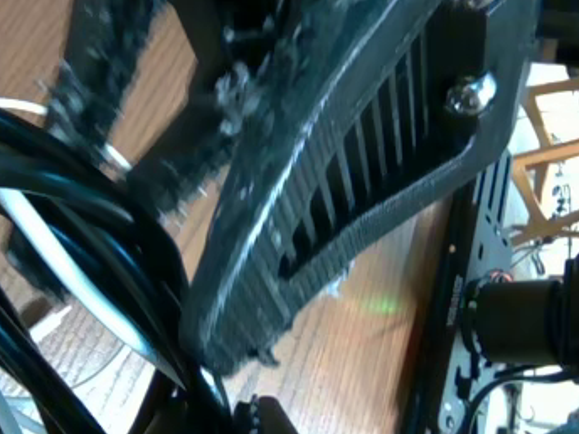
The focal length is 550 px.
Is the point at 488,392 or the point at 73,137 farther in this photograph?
the point at 488,392

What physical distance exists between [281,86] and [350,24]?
0.011 meters

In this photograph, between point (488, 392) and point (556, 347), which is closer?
point (556, 347)

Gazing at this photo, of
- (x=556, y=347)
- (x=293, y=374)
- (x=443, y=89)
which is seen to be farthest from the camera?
(x=556, y=347)

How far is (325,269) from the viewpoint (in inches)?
3.64

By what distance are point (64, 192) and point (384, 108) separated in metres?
0.052

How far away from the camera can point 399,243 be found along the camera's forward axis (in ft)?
1.441

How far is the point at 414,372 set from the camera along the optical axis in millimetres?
423

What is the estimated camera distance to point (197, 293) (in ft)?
0.246

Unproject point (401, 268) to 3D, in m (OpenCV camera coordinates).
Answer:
(0.085, 0.040, 0.436)

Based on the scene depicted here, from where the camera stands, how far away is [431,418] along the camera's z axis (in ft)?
1.300

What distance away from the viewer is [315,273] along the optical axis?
0.090 m

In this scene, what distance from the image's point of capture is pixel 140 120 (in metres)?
0.273

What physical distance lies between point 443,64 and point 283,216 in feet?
0.132

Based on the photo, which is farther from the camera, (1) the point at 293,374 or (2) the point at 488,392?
(2) the point at 488,392

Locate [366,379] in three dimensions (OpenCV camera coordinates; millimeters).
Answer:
(51, 111, 380)

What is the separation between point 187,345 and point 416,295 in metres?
0.386

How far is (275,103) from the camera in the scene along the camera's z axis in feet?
0.231

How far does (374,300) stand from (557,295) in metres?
0.120

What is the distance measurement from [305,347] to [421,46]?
0.271 m

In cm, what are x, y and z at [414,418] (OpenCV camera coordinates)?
(8.9, 14.5, 40.2)

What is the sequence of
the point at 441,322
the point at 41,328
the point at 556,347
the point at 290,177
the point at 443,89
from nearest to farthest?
the point at 290,177, the point at 443,89, the point at 41,328, the point at 556,347, the point at 441,322

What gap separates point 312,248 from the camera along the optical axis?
89 mm
